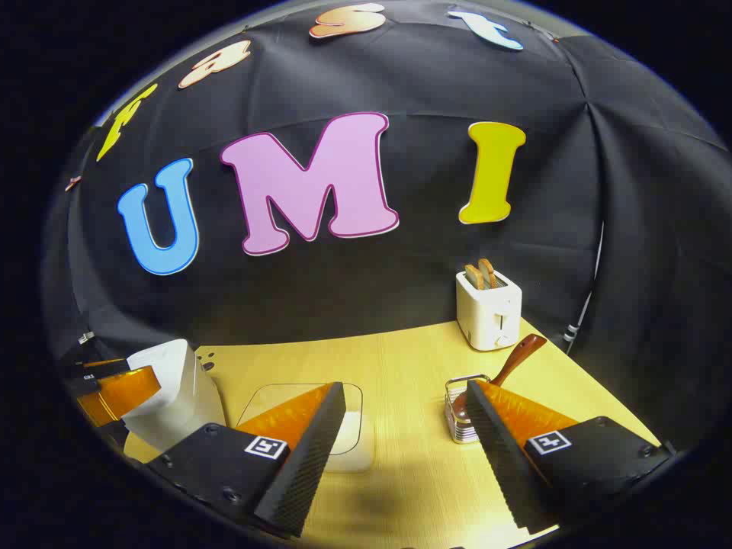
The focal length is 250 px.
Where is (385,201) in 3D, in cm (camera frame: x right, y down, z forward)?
(3.9, -17.9, 51.3)

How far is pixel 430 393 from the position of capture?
0.432m

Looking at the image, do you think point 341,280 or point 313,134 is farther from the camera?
point 341,280

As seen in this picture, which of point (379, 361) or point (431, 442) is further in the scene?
point (379, 361)

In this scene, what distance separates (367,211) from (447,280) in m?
0.305

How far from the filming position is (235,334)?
27.21 inches

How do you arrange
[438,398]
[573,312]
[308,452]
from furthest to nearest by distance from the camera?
[573,312] > [438,398] > [308,452]

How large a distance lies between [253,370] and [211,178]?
0.566m

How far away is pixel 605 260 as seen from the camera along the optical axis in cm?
44.3

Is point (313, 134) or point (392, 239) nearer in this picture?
point (313, 134)

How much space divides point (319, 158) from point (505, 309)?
0.541 metres

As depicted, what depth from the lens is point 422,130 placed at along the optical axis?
431 mm

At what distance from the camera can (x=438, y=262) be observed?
61.4 centimetres

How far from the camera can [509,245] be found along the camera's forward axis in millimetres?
589

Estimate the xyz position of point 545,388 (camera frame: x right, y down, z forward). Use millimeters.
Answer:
(344, 256, 336)

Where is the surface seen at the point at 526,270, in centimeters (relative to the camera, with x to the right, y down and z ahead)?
(45.8, -1.7, 60.1)

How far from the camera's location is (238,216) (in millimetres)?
508

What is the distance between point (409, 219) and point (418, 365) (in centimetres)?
38.8

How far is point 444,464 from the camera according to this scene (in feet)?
0.815

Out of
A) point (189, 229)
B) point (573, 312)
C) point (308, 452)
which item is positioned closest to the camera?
point (308, 452)

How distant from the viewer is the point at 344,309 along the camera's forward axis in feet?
2.187

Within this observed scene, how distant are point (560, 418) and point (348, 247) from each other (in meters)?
0.544

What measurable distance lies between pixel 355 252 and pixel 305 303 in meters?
0.213
